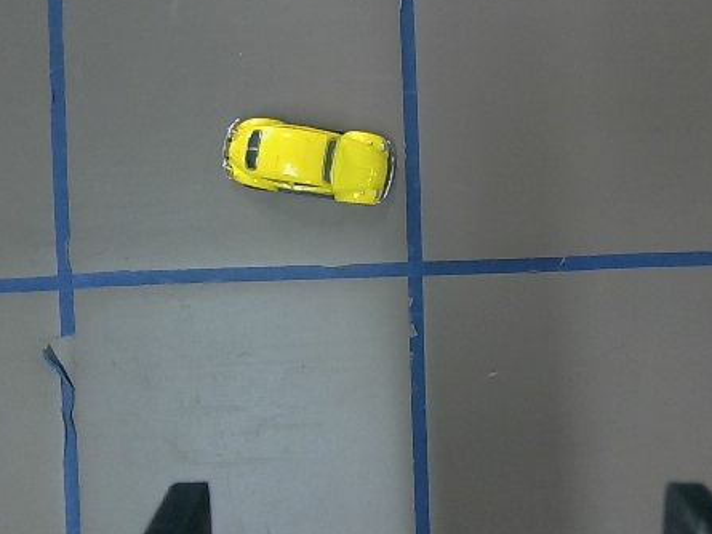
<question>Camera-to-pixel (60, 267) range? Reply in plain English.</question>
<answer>The z-distance from the camera to pixel (60, 267) is 51.7 cm.</answer>
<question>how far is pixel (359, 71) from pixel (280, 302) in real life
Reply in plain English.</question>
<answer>Pixel (280, 302) and pixel (359, 71) are 16.8 cm apart.</answer>
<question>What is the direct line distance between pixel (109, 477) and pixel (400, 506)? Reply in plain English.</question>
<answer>A string stretched from pixel (109, 477) to pixel (400, 506) would measure 20.3 cm.</answer>
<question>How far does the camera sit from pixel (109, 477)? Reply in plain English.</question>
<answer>Judging by eye, pixel (109, 477) is 52.5 cm from the camera.</answer>
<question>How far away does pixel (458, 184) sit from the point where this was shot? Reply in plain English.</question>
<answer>The z-distance from the camera to pixel (458, 184) is 50.4 cm.</answer>
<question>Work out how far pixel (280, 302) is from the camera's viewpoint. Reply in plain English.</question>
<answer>Relative to the camera, pixel (280, 302) sits at a depth of 51.4 cm.</answer>
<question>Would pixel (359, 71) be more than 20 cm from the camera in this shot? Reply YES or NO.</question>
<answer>YES.</answer>
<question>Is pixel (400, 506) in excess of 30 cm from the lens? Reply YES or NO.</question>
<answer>YES.</answer>
